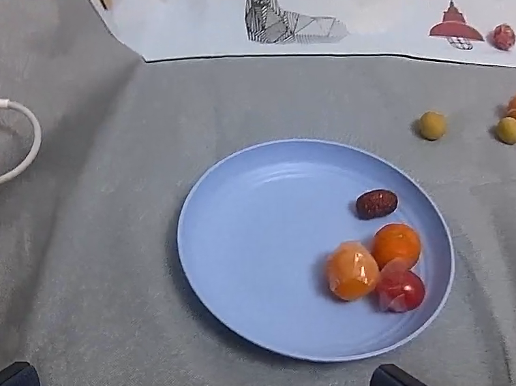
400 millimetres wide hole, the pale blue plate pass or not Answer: yes
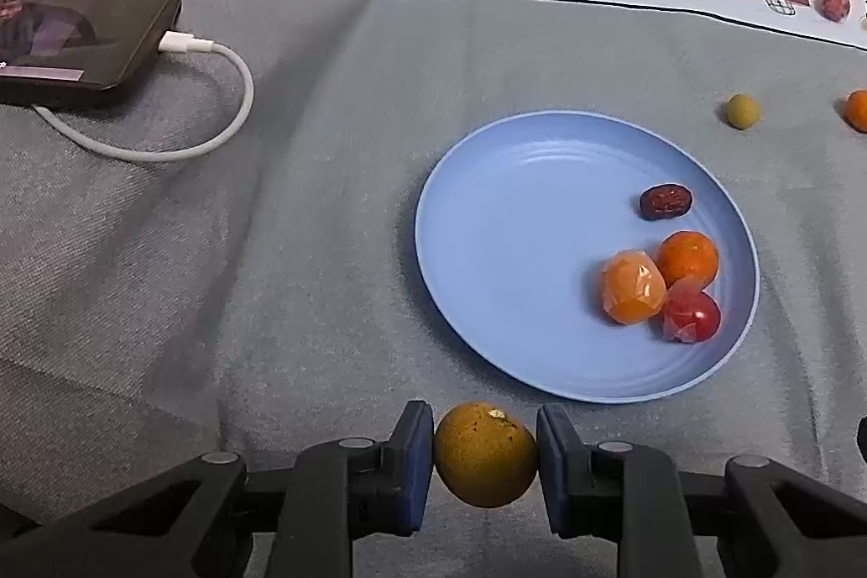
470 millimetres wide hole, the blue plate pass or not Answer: yes
